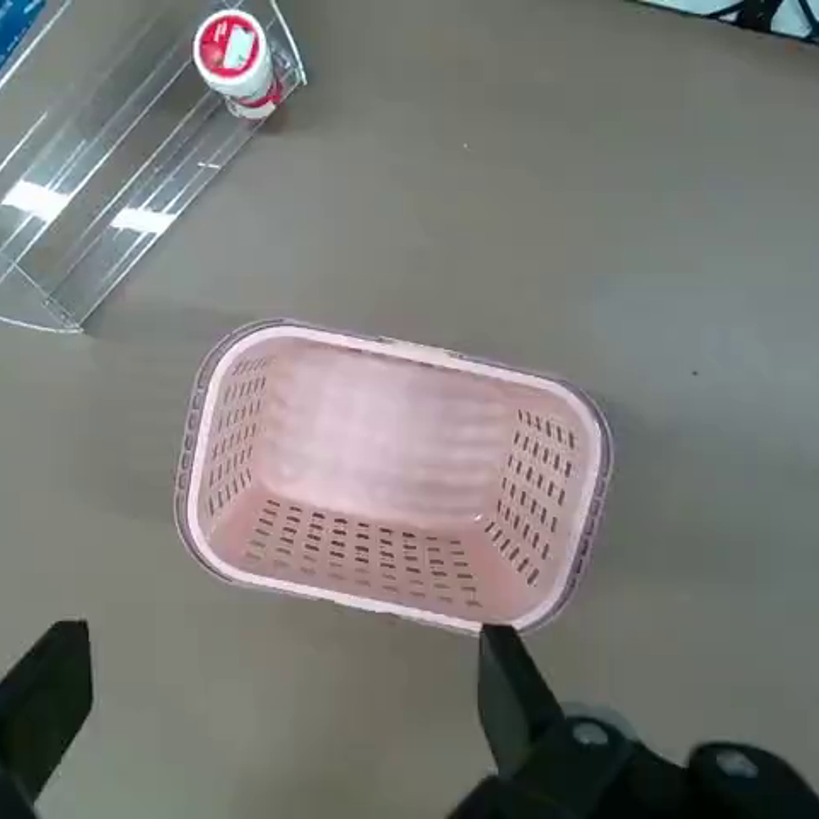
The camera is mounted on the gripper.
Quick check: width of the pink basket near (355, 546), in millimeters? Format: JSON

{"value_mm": 200}

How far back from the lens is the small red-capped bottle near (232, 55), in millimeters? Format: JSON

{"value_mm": 483}

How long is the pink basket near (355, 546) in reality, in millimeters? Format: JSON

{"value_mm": 302}

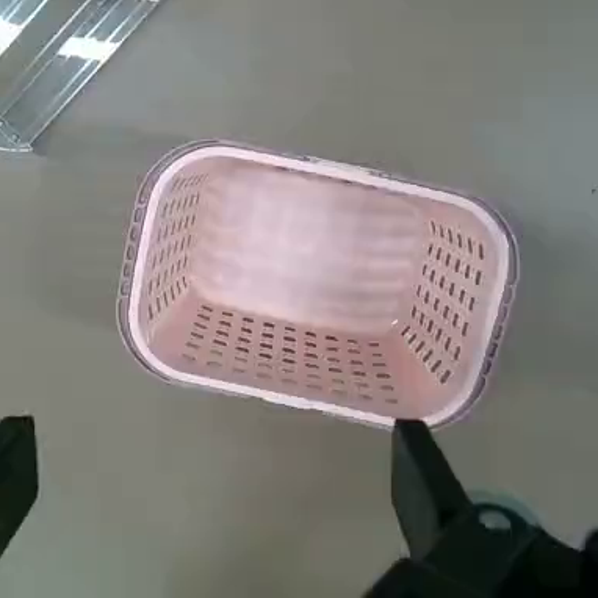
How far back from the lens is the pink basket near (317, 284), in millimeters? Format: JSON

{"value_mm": 647}

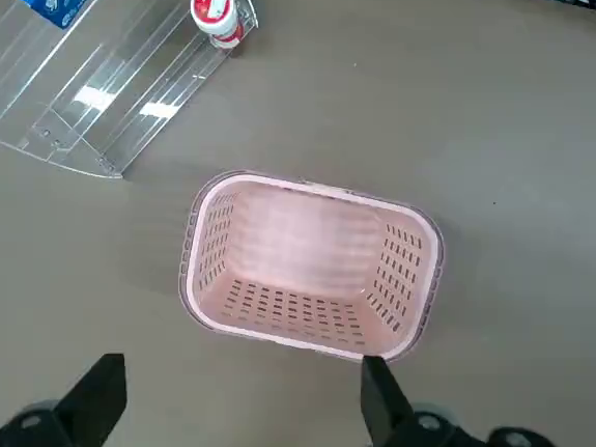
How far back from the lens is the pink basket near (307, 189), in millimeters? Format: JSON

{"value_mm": 465}

